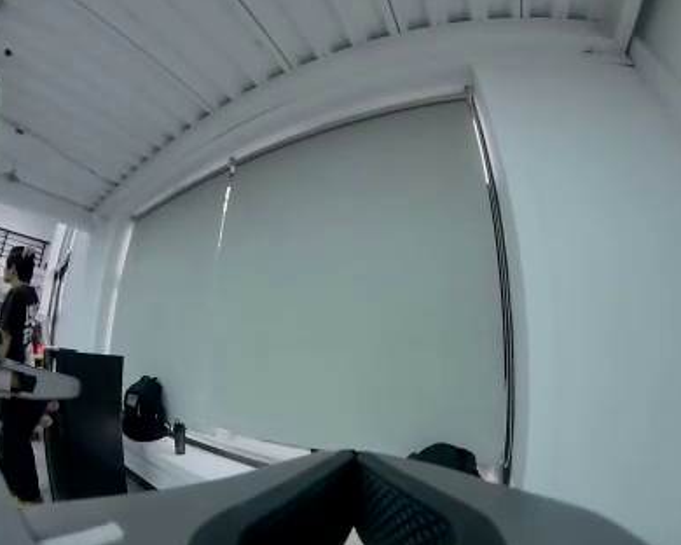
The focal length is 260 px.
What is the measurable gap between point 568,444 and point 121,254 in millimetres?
3980

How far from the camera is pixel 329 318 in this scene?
4.271 ft

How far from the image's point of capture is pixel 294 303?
1.414 meters

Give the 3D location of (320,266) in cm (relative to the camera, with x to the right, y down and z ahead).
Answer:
(-10.6, -3.4, 141.6)

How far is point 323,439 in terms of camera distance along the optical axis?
1121 millimetres

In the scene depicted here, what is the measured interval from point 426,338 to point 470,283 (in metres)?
0.309

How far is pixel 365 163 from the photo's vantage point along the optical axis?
4.942 feet

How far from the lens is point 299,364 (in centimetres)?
129.3

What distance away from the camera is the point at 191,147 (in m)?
2.068

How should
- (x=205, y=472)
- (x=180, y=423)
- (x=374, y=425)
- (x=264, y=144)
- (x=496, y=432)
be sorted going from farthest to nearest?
(x=264, y=144) → (x=180, y=423) → (x=205, y=472) → (x=374, y=425) → (x=496, y=432)

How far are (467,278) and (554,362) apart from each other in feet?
1.699

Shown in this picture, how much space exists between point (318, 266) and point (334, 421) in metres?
0.800

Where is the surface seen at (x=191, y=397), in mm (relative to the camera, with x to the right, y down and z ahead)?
(-1051, 815, 1565)

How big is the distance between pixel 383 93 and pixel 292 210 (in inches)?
35.38

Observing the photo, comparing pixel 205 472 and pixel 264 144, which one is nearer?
pixel 205 472

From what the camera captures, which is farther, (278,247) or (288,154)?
(288,154)

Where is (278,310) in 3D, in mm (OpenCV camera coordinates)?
(-346, 202, 1444)

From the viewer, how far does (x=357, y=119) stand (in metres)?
1.639

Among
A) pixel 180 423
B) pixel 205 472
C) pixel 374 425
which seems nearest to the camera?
pixel 374 425

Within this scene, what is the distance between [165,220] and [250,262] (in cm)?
138.5

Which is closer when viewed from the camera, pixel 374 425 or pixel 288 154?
pixel 374 425

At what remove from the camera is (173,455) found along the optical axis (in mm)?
1343

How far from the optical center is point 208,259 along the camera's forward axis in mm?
1840
